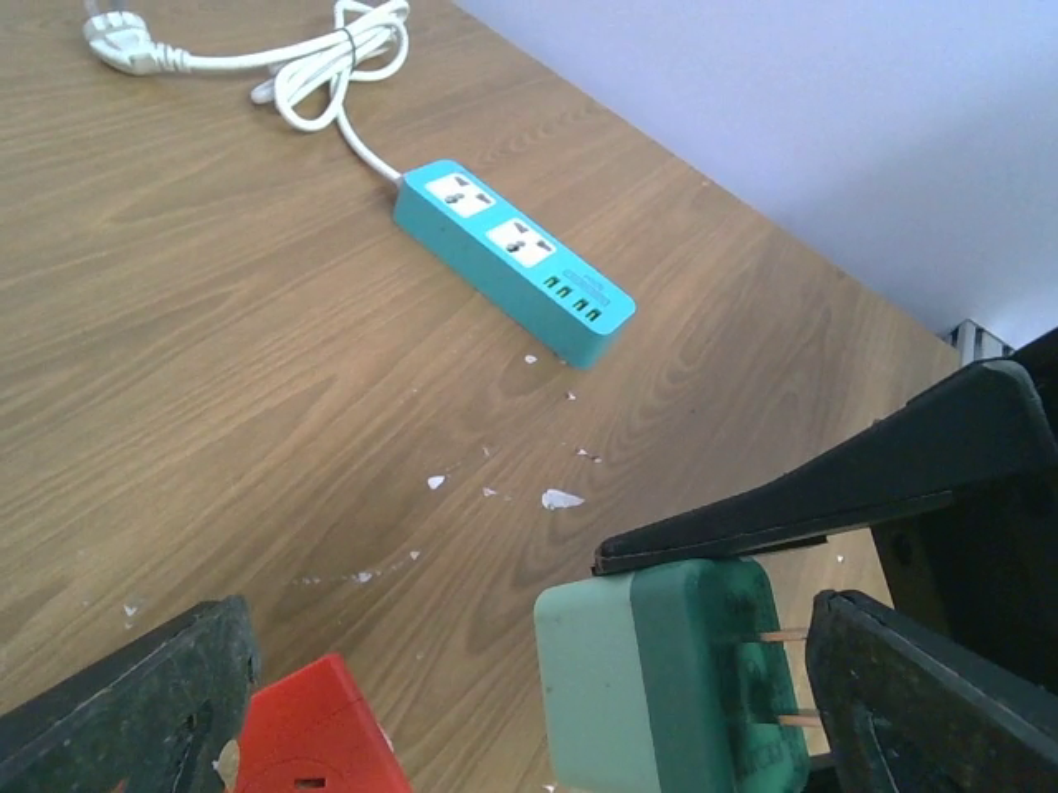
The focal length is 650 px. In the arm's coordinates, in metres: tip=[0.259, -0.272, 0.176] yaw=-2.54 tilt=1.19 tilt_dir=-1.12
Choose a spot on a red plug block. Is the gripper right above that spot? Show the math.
Red plug block: pixel (314, 736)
Spot straight below the gripper: (388, 781)
Offset right in the picture ~ -0.020 m
Offset up in the picture ~ 0.009 m
Picture right, in the arm's axes = (cos(yaw), sin(yaw)) = (cos(-2.54), sin(-2.54)) = (-0.824, -0.566)
Picture up, in the arm's axes = (-sin(yaw), cos(yaw)) = (0.566, -0.824)
Move = offset right * picture right + offset up * picture up = -0.020 * (-0.824, -0.566) + 0.009 * (0.566, -0.824) = (0.022, 0.004) m
Goal = tip + move = (0.259, -0.272) + (0.022, 0.004) = (0.281, -0.268) m
Length of the move = sqrt(0.022**2 + 0.004**2) = 0.022 m
Lined up (within 0.02 m)? 0.022 >= 0.02, so no
